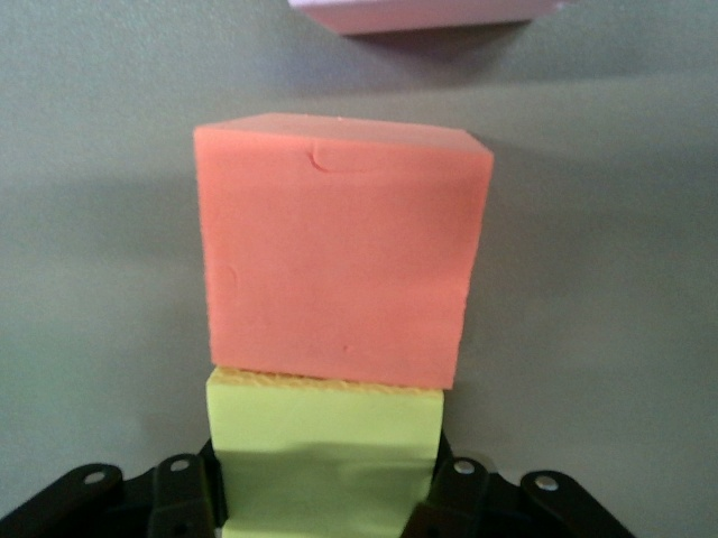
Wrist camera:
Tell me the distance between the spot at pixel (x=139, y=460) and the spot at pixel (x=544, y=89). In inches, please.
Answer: Around 9.2 in, point to point.
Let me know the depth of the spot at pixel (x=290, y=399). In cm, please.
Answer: Approximately 10.3 cm.
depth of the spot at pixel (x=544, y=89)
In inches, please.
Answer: Roughly 5.1 in.
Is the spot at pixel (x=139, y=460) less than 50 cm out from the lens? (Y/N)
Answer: Y
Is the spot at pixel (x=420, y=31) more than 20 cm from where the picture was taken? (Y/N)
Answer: N
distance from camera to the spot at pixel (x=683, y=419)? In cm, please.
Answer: 17.0 cm.
